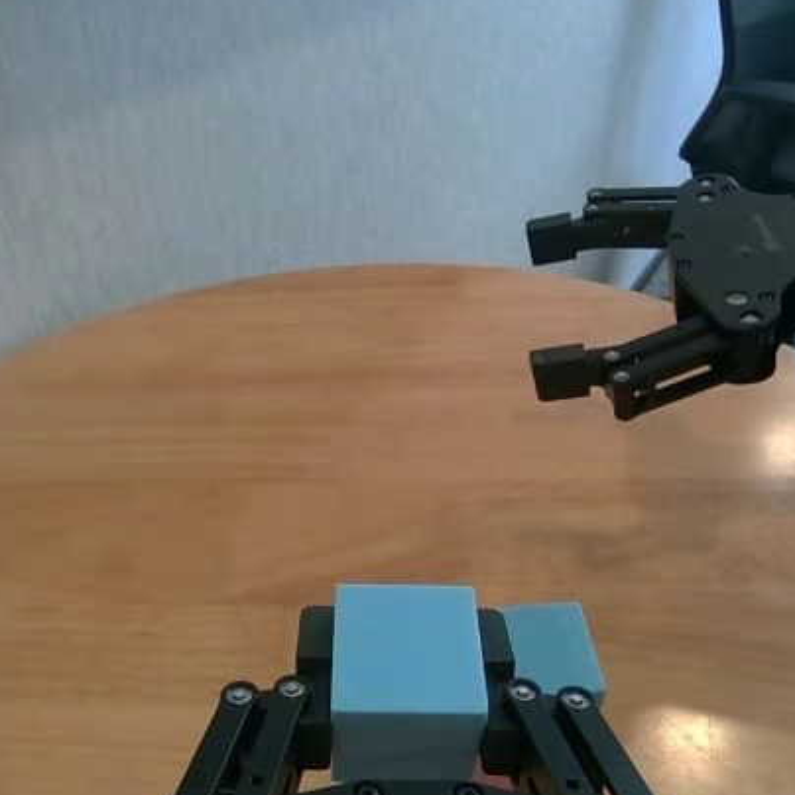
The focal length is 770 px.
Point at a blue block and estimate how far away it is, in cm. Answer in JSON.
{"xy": [408, 666], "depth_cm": 14.8}
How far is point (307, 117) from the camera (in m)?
0.690
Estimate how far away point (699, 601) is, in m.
0.300
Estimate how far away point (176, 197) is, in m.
0.584
